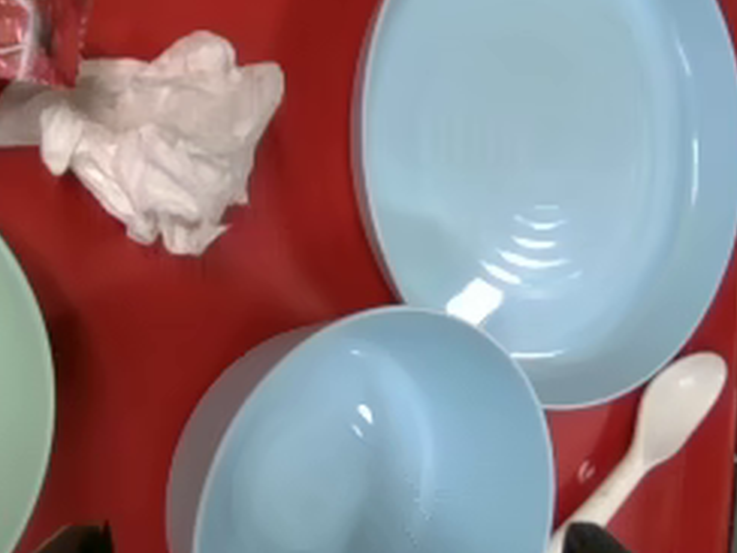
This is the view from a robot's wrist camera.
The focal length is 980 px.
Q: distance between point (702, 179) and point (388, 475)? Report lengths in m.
Straight line: 0.176 m.

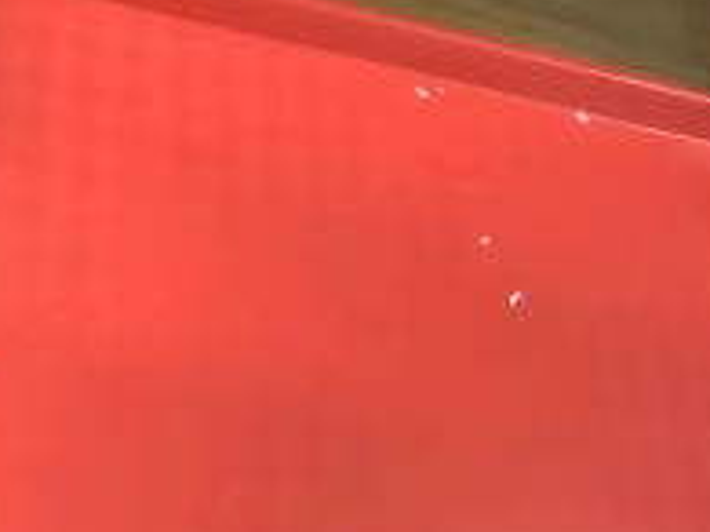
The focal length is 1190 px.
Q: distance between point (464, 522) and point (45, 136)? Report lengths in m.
Straight line: 0.186 m.

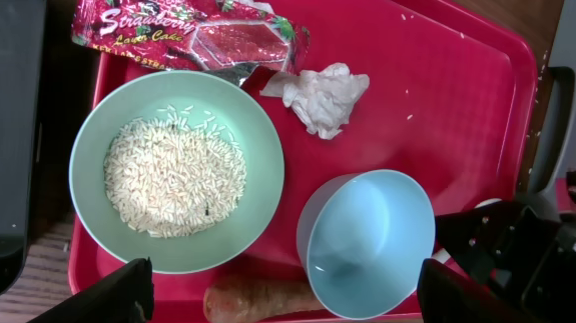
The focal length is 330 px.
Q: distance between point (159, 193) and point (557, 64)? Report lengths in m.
Straight line: 0.445 m.

